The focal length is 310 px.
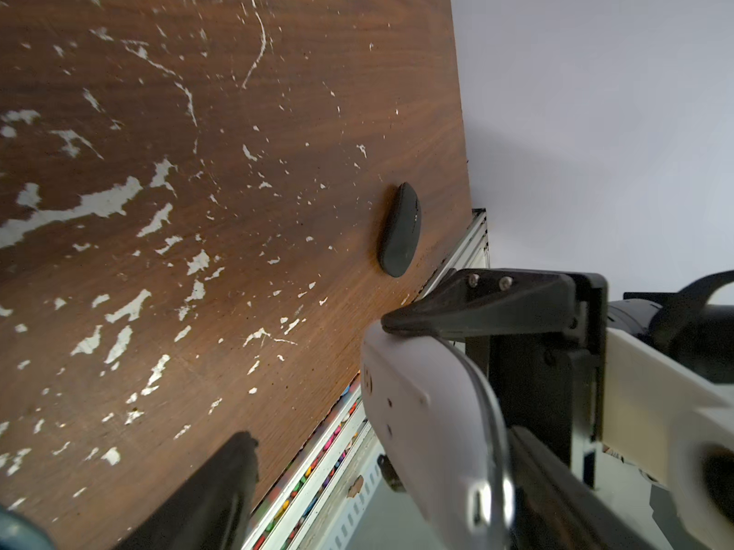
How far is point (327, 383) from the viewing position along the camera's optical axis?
29.3cm

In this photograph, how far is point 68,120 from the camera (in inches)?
5.56

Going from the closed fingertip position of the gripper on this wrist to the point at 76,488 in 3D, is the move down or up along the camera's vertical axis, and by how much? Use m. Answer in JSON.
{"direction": "down", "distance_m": 0.046}

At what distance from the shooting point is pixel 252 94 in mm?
214

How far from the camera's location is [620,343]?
127mm

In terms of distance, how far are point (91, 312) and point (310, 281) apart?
0.14m

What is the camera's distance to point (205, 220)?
0.633ft

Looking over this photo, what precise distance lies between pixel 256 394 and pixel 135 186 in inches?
5.85

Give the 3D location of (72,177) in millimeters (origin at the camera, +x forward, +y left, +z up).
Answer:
(143, 135, 42)

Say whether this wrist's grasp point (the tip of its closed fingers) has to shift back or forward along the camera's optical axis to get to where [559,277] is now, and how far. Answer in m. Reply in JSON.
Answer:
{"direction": "forward", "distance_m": 0.020}

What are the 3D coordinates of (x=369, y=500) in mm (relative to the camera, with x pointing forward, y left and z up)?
(358, -4, -242)

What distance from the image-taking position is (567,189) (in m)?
0.58

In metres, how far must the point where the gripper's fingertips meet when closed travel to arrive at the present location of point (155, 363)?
0.14

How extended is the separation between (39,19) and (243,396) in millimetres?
209

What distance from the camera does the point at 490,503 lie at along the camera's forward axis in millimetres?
64

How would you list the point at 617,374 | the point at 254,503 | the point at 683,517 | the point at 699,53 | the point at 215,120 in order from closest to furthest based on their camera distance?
the point at 683,517 → the point at 617,374 → the point at 215,120 → the point at 254,503 → the point at 699,53

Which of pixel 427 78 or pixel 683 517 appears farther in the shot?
pixel 427 78

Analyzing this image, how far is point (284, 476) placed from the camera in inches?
10.26

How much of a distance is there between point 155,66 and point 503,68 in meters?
0.54

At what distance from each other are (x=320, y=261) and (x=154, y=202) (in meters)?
0.13

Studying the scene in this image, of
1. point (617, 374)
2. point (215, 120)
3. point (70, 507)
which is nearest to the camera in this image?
point (617, 374)

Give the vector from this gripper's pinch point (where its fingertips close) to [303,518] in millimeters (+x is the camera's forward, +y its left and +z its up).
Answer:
(180, 58, -152)

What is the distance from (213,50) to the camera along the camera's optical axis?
191mm

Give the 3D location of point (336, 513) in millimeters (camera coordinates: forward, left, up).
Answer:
(310, 30, -222)

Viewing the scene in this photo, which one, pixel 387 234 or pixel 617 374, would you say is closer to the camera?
pixel 617 374
